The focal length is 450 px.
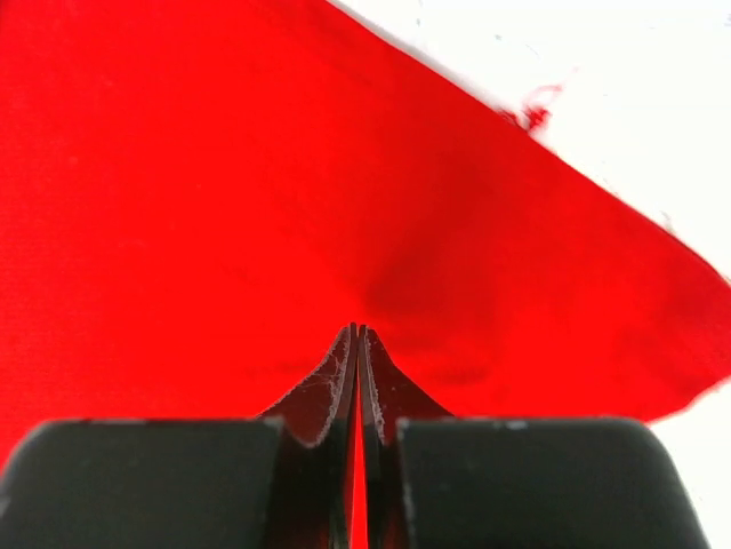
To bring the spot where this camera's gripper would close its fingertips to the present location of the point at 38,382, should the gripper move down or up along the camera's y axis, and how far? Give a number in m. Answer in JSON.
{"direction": "down", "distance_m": 0.024}

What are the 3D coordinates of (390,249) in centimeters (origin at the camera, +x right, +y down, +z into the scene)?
(0.9, -0.9, 15.0)

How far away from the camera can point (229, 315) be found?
168 millimetres

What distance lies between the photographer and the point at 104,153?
0.159 m

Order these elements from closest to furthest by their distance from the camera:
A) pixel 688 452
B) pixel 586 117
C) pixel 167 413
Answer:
pixel 586 117 < pixel 688 452 < pixel 167 413

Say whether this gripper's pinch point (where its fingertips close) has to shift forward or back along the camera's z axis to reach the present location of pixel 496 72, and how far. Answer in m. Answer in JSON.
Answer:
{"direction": "back", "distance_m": 0.024}

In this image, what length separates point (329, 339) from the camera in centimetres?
16.5

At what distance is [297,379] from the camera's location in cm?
17.2

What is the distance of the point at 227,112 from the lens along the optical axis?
0.486 ft

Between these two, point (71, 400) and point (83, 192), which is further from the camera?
point (71, 400)

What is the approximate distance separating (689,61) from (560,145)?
0.115 feet

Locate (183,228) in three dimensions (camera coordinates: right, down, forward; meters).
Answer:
(-0.065, -0.017, 0.162)

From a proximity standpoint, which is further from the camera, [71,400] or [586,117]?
[71,400]

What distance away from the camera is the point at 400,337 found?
15.8cm

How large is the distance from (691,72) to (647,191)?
0.101ft

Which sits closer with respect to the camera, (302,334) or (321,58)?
(321,58)

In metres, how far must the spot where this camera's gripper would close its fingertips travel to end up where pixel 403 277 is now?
0.026

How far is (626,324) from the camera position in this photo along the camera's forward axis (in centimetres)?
13.8

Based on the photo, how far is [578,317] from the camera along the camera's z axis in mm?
141

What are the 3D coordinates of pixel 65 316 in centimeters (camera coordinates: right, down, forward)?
(-11.9, 1.6, 17.7)

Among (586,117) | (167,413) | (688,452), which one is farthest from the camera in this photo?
(167,413)

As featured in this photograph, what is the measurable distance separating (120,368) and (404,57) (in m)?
0.159

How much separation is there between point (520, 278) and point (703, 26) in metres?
0.078

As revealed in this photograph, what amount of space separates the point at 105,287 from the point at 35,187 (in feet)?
0.146

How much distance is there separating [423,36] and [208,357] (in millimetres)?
135

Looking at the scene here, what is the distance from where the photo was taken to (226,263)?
0.533 feet

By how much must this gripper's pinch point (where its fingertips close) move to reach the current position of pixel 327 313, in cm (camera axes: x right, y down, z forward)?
(-1.1, -0.7, 1.3)
